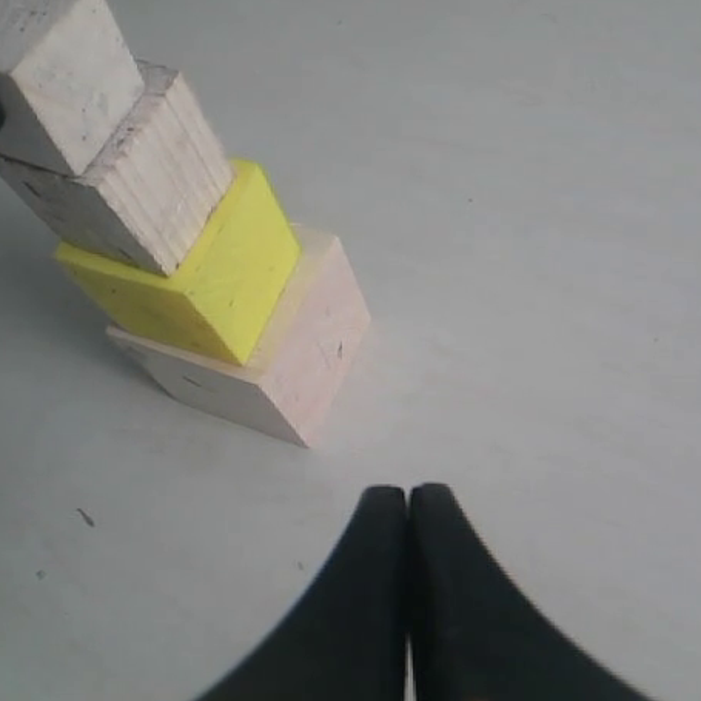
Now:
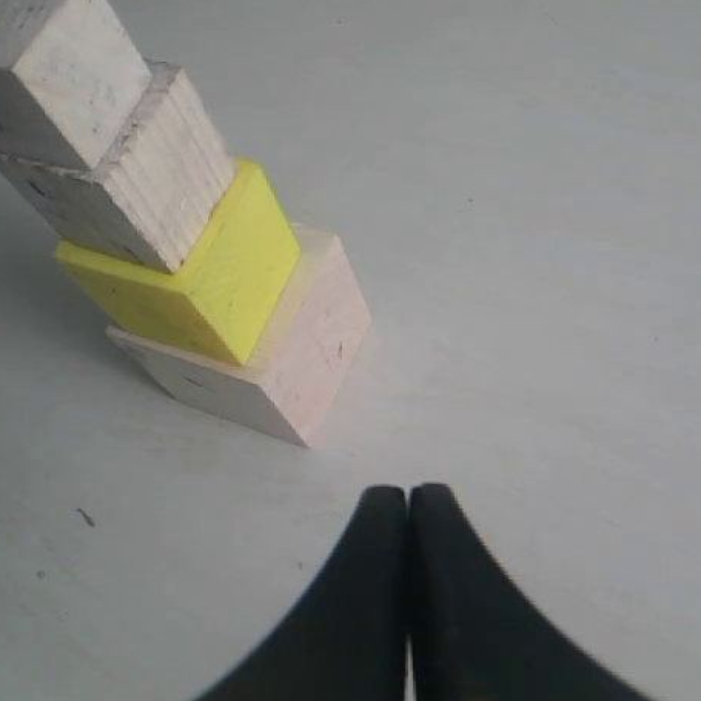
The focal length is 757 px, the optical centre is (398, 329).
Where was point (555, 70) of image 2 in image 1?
[555, 67]
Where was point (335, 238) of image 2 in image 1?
[334, 238]
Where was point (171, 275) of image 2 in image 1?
[167, 277]
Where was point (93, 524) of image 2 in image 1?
[92, 524]
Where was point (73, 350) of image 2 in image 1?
[73, 350]
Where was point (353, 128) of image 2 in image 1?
[353, 126]
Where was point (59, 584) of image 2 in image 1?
[59, 584]
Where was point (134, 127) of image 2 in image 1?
[130, 130]
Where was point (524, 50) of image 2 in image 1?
[524, 47]
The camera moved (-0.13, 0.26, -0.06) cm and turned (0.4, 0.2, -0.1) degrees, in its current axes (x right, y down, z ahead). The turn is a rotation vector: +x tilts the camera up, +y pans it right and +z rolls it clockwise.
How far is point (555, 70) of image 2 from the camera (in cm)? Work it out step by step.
Same point in image 1: (555, 67)
Lens distortion: small
Without the rotation = (555, 67) rotated by (-0.4, -0.2, 0.1) degrees = (552, 73)
Parallax in x = 552 − 555 = -3 px, too small to triangulate
Depth by eye ≈ 48.1 cm
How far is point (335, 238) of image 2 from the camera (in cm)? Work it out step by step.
Same point in image 1: (334, 238)
Lens distortion: small
Without the rotation = (334, 238) rotated by (-0.4, -0.2, 0.1) degrees = (332, 243)
Parallax in y = 243 − 238 = 5 px, too small to triangulate
Depth by eye ≈ 34.1 cm
